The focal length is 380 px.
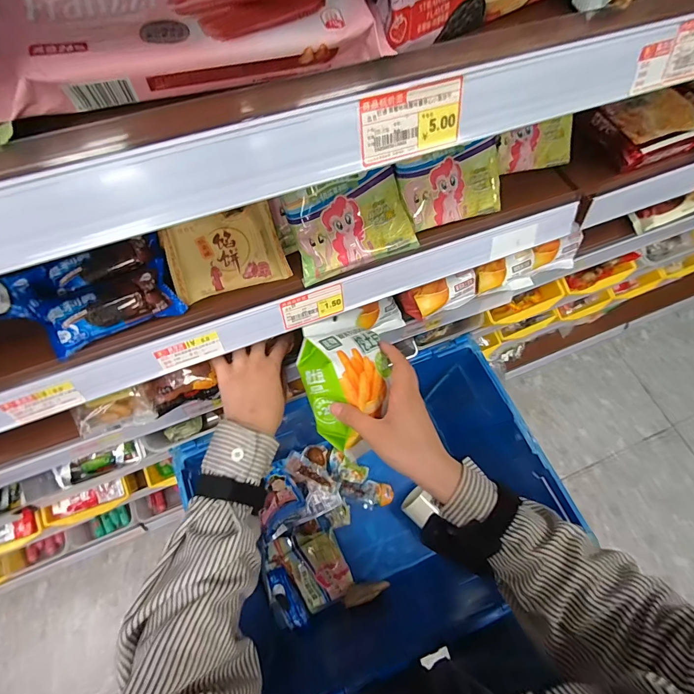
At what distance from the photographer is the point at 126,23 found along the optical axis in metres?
0.18

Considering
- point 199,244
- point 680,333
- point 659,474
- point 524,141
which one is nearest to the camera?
point 199,244

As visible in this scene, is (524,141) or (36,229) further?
(524,141)

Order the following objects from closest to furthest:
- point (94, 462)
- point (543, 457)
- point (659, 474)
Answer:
point (94, 462), point (543, 457), point (659, 474)

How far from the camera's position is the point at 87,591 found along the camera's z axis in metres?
1.08

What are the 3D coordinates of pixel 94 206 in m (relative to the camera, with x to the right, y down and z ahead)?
(-0.159, -0.088, 0.227)

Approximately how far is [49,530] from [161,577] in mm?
628

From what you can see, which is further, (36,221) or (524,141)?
(524,141)

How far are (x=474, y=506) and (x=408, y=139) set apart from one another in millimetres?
331

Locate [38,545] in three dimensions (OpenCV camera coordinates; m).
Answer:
(-0.832, 0.534, 0.968)

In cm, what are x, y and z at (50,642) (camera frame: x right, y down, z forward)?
(-84.1, 83.7, 102.1)

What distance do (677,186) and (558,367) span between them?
1.04 m

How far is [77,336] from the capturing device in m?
0.33

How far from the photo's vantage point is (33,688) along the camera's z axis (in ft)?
3.22

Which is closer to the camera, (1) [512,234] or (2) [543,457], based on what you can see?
(1) [512,234]

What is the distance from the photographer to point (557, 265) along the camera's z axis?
2.078 feet

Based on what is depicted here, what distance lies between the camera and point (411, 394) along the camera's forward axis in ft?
1.41

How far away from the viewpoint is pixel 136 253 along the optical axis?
0.35 m

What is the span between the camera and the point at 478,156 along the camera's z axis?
426 millimetres

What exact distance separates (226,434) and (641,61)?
0.46 m

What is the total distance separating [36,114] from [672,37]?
0.41m

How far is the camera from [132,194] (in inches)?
9.32

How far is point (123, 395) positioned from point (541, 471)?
0.67 meters
